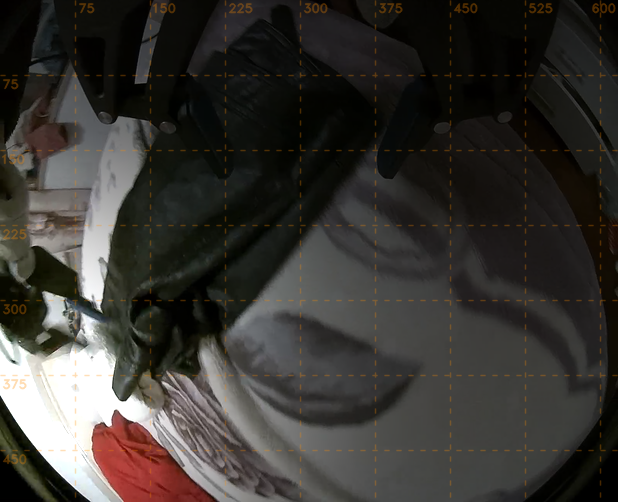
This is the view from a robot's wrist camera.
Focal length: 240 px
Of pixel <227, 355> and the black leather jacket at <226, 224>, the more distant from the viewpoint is pixel <227, 355>.
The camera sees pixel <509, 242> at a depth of 11.5 centimetres.
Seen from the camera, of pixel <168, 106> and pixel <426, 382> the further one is pixel <426, 382>.
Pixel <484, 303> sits 12.3 centimetres from the camera.
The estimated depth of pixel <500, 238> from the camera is 11.8 centimetres.
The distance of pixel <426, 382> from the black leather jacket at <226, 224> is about 20.2 centimetres.
